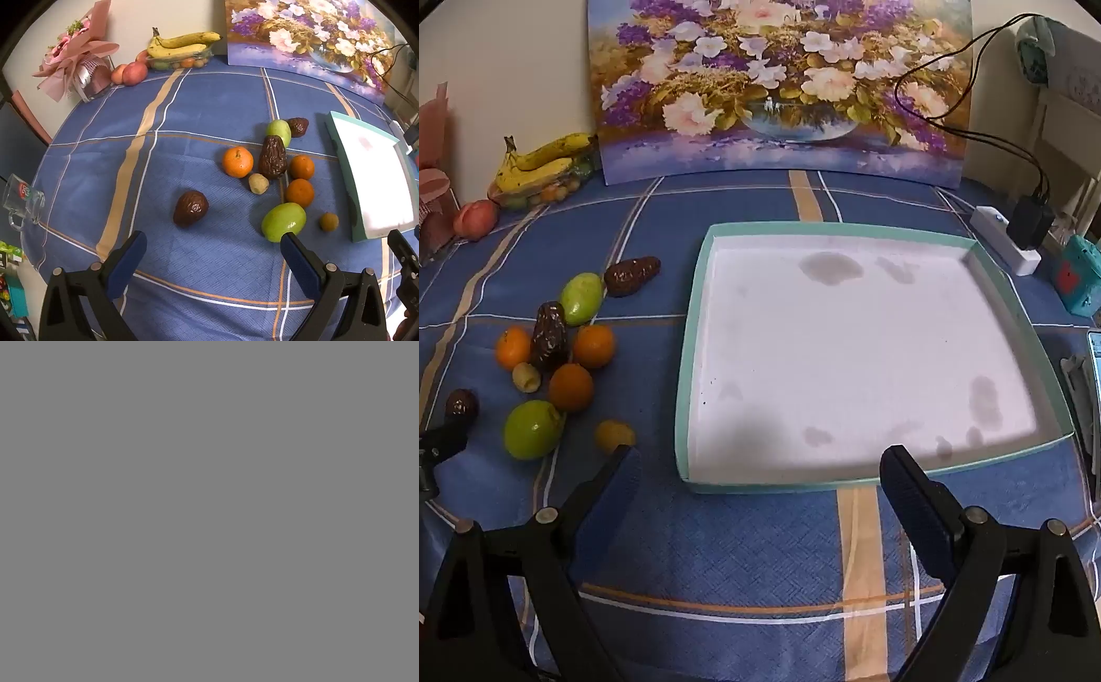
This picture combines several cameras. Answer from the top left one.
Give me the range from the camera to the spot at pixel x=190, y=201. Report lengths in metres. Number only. 0.170
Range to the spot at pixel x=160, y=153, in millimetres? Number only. 231
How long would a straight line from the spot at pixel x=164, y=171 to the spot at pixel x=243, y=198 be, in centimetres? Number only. 11.1
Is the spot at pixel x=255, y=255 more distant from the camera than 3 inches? yes
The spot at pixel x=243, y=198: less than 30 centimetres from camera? yes
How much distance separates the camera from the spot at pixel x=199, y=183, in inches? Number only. 8.1
